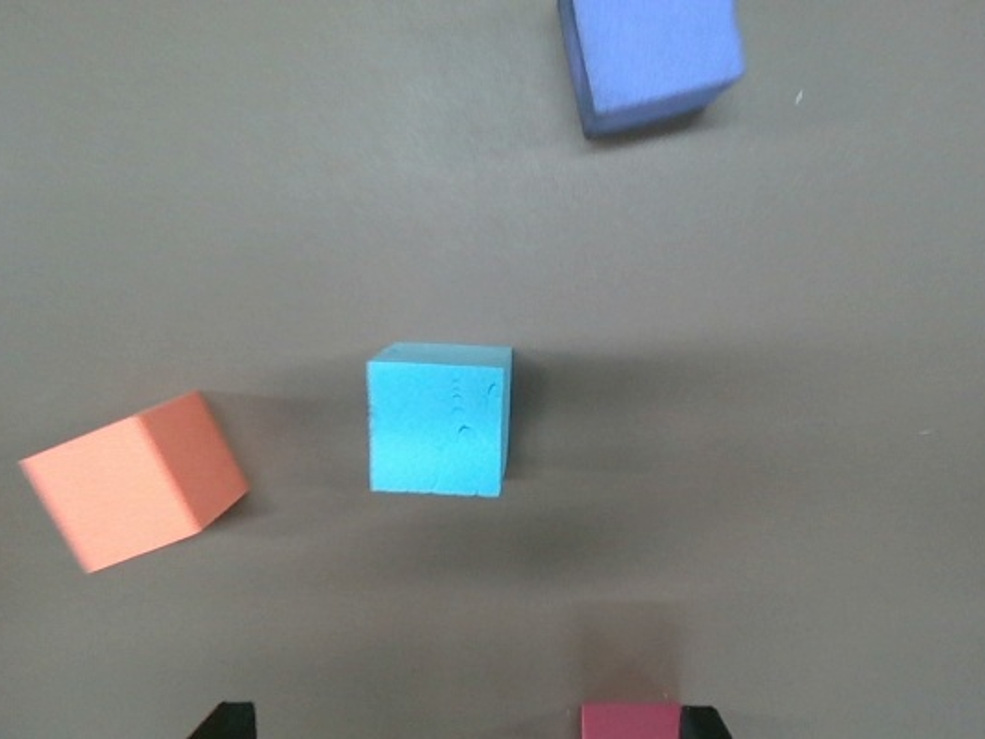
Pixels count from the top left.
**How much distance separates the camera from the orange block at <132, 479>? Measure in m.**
The orange block at <132, 479> has a depth from the camera of 0.32 m.

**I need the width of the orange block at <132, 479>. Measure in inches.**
The breadth of the orange block at <132, 479> is about 2 in.

